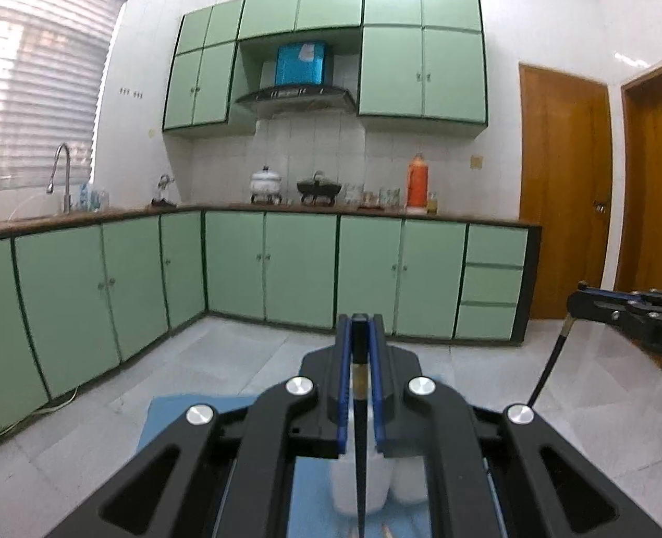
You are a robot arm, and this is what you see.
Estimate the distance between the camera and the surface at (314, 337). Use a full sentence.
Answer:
The distance from the camera to the surface at (314, 337) is 2.00 metres.
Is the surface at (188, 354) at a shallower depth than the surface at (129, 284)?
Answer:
No
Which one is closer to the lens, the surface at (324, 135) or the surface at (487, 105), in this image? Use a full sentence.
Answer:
Of the surface at (324, 135) and the surface at (487, 105), the lower depth value goes to the surface at (487, 105).
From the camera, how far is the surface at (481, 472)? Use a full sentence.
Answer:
The range from the camera to the surface at (481, 472) is 0.05 metres.
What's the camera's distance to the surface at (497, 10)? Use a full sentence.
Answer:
The scene depth at the surface at (497, 10) is 1.71 metres.
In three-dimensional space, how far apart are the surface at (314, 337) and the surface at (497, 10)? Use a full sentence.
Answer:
The surface at (314, 337) and the surface at (497, 10) sit about 2.92 metres from each other.
